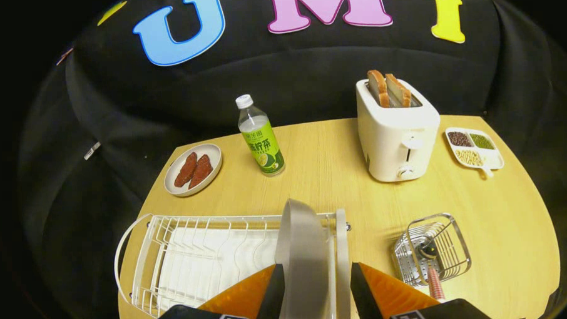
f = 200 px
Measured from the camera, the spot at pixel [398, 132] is 27.1 cm away.
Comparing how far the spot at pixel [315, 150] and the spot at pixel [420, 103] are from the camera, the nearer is the spot at pixel [420, 103].
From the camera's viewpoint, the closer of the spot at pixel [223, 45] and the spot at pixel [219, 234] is the spot at pixel [219, 234].
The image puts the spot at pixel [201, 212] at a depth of 43.2 cm.
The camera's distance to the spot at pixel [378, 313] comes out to 6.0 cm.
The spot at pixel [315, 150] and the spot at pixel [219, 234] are 31.0 cm apart.
